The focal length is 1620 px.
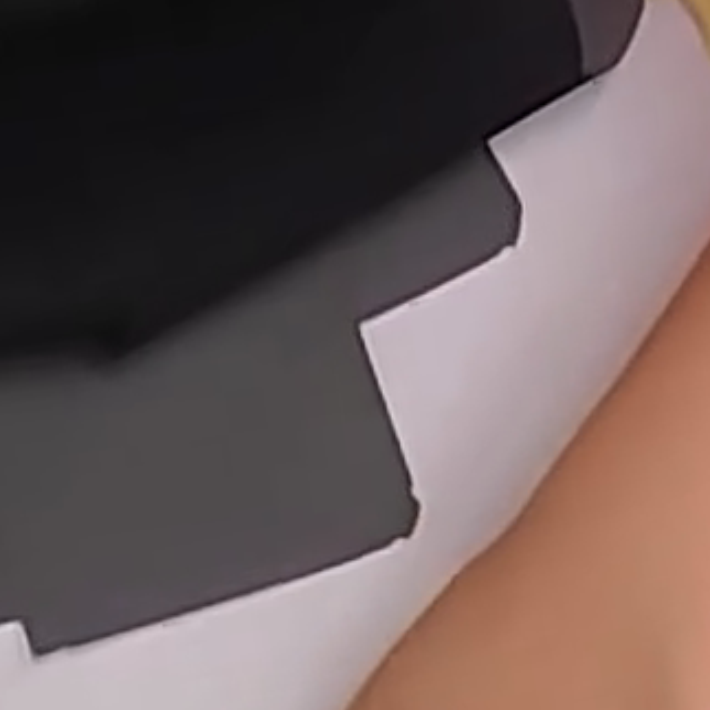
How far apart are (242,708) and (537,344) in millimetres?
99

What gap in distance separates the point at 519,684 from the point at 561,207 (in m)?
0.115

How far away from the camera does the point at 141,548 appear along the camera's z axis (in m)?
0.324

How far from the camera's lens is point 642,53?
1.200ft

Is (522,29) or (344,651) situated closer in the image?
(344,651)

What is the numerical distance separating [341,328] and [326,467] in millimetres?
30

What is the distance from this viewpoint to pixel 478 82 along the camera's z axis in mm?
354

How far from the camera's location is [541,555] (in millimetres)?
289

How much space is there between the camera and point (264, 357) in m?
0.339

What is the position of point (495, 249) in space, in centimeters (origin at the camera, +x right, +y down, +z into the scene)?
(3.0, -2.2, 34.9)

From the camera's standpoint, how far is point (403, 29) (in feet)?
1.177

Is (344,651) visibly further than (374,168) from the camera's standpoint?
No

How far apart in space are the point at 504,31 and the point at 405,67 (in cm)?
2.2

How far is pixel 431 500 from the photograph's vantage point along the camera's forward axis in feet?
1.082

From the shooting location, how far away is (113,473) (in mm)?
327

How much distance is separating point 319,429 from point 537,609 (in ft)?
0.231

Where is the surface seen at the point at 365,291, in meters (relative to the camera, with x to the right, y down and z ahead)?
(0.002, -0.013, 0.344)

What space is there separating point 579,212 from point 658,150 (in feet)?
0.077

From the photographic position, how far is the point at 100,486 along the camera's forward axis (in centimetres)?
32.6

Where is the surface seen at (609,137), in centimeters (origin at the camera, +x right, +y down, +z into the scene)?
(5.5, -4.7, 36.0)
